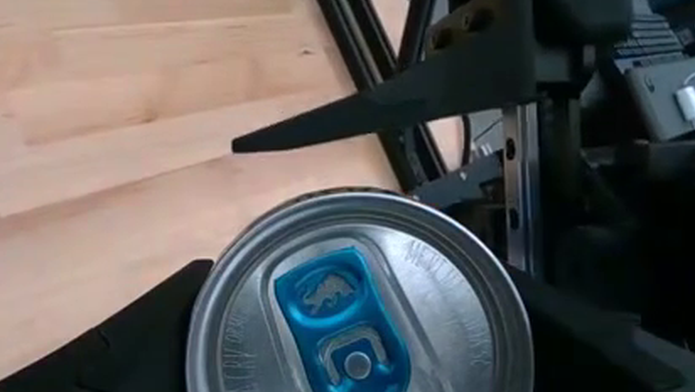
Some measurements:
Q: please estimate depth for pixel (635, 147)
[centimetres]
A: 15.8 centimetres
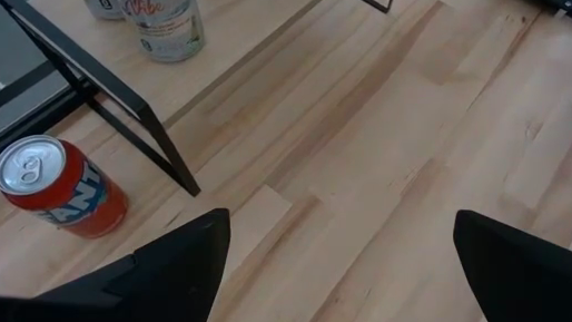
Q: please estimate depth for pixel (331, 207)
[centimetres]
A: 41.4 centimetres
